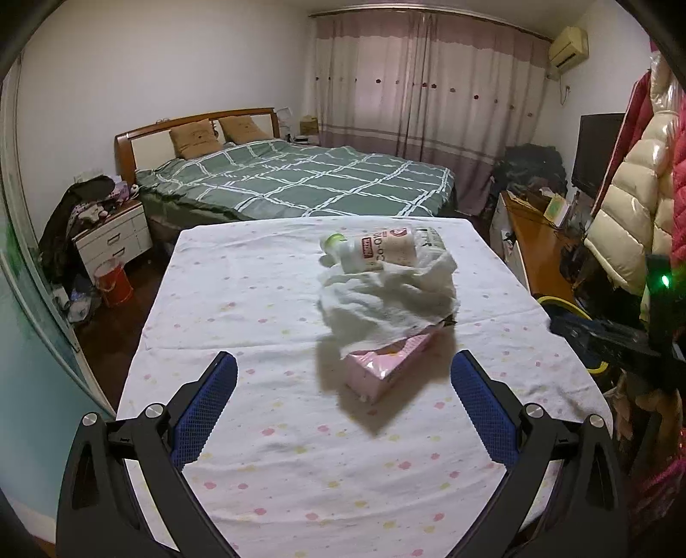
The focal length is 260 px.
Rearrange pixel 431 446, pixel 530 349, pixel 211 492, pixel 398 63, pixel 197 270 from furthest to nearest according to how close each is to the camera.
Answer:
pixel 398 63, pixel 197 270, pixel 530 349, pixel 431 446, pixel 211 492

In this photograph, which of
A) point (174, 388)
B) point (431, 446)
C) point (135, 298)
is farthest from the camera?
point (135, 298)

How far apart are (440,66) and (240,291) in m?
3.190

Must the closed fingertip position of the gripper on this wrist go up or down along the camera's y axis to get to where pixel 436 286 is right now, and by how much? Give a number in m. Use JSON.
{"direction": "up", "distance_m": 0.032}

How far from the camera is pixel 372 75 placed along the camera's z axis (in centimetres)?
242.3

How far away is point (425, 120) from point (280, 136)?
5.746ft

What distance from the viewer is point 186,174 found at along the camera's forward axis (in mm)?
1509

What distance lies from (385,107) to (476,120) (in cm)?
107.3

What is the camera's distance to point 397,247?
0.884 ft

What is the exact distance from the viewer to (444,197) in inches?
51.31

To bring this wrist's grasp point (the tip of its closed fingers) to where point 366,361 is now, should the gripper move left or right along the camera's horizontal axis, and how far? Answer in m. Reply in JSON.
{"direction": "right", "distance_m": 0.023}

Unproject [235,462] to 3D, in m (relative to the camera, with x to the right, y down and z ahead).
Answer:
(-0.090, 0.153, 0.173)

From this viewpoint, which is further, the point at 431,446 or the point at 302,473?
the point at 431,446

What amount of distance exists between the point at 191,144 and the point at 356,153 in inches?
57.75

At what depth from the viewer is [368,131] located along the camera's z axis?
2.836 metres

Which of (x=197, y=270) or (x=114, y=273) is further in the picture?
(x=114, y=273)

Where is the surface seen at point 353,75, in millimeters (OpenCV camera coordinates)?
(162, -2542, 2497)

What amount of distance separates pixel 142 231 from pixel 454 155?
3069 mm

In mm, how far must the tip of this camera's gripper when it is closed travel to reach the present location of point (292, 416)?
132

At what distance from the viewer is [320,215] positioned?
1020 millimetres

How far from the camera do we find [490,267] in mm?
451

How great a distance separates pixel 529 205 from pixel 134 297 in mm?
2817

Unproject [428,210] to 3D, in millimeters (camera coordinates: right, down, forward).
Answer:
(398, -324, 1114)

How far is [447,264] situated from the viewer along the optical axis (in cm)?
25.4

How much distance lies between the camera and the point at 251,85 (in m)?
2.163

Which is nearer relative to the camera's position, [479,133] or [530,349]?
[530,349]

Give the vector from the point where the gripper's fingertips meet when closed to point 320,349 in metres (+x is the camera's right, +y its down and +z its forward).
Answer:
(-0.023, 0.039, 0.155)
